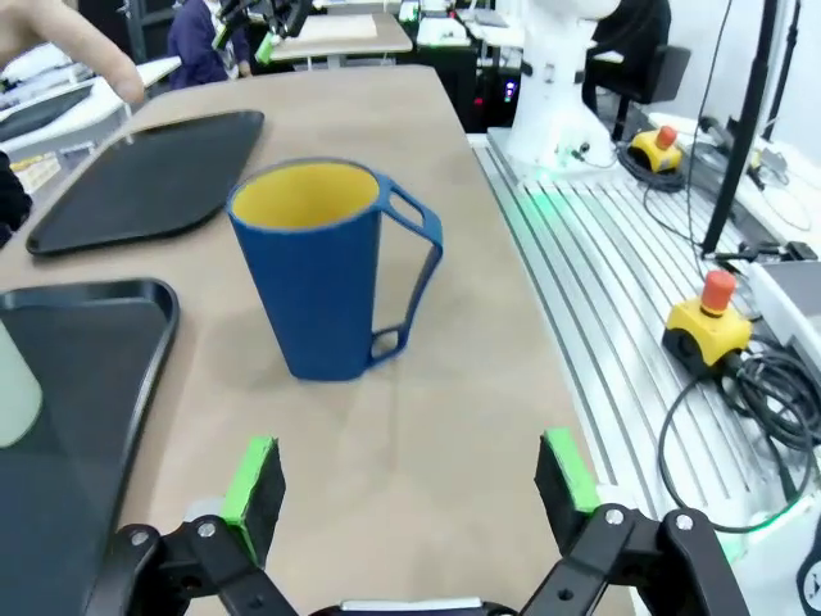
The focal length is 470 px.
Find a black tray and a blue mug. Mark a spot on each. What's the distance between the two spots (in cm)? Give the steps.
Black tray: pixel (95, 340), depth ≈ 30.3 cm
Blue mug: pixel (295, 212), depth ≈ 25.9 cm
Difference across the image ≈ 19.4 cm
Depth difference = 30.3 - 25.9 = 4.4 cm
Total distance = √(difference across the image² + depth difference²) = √(19.4² + 4.4²) = 19.9 cm
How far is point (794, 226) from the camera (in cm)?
63.3
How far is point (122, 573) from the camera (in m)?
0.07
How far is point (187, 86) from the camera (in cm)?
189.9
